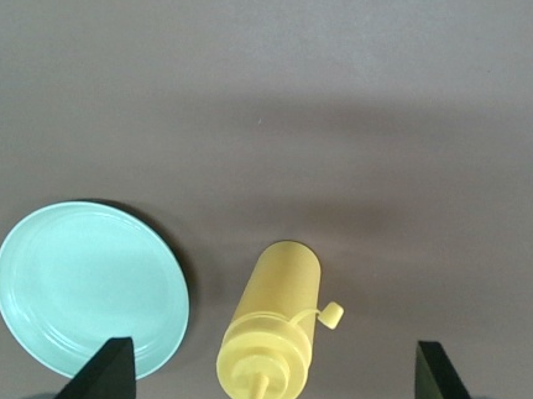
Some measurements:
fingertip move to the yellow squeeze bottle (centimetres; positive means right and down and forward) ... [-1.7, +7.0, +13.7]
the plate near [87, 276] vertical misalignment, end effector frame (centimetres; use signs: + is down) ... +7.7
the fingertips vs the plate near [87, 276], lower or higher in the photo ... lower
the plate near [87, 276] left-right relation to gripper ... left
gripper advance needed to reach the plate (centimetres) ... 31.7
